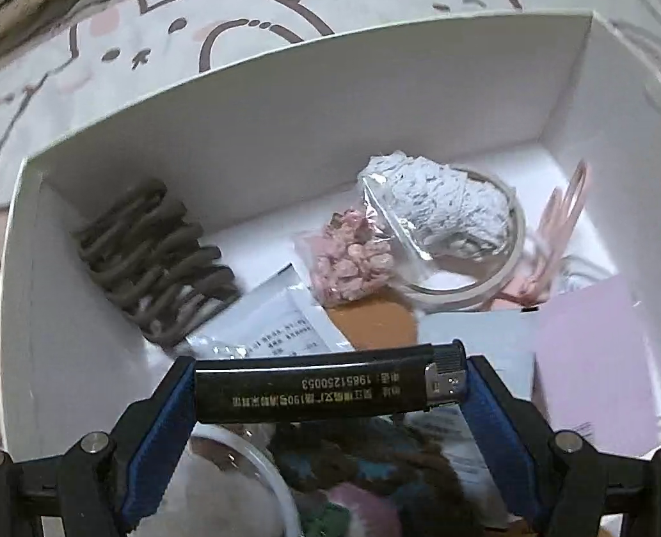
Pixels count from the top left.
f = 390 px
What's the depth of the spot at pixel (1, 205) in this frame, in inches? I'd say 11.2 inches.
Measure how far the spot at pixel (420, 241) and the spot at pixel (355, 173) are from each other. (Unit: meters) The distance is about 0.061 meters.
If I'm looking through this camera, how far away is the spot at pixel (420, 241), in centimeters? 19.4 centimeters, roughly.
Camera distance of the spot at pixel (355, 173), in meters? 0.226 meters, roughly.
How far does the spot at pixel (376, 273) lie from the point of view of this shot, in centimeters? That's 19.9 centimeters.
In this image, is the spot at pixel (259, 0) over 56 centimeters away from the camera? No
